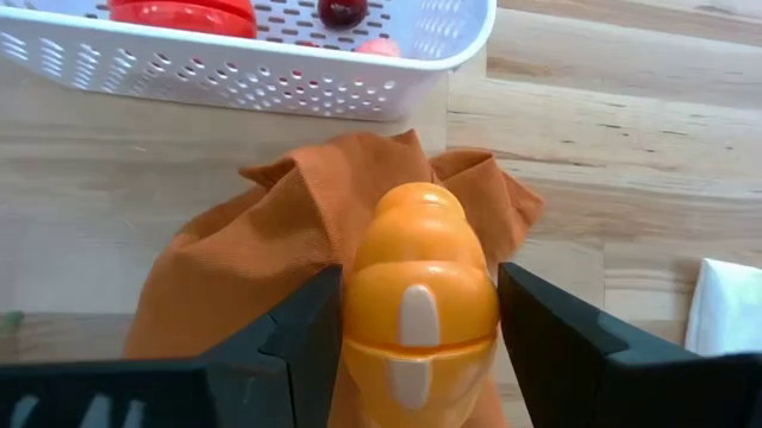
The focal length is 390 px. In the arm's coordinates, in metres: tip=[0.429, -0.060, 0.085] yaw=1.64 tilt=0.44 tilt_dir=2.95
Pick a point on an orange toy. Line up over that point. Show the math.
Orange toy: at (419, 291)
Where the gripper would land: (426, 279)
Error right in the picture ≈ -0.006 m
Error up in the picture ≈ -0.001 m
Picture right, in the arm's axes = (cos(yaw), sin(yaw)) = (cos(1.64), sin(1.64)) = (-0.069, 0.998)
Picture up, in the arm's axes = (-sin(yaw), cos(yaw)) = (-0.998, -0.069)
Move = error right * picture right + error up * picture up = -0.006 * (-0.069, 0.998) + (-0.001) * (-0.998, -0.069) = (0.001, -0.006) m
New position = tip + move = (0.429, -0.060) + (0.001, -0.006) = (0.430, -0.066) m
Distance to move = sqrt(0.001^2 + (-0.006)^2) = 0.006 m
Lined up already (within 0.02 m)? 0.006 < 0.02, so yes
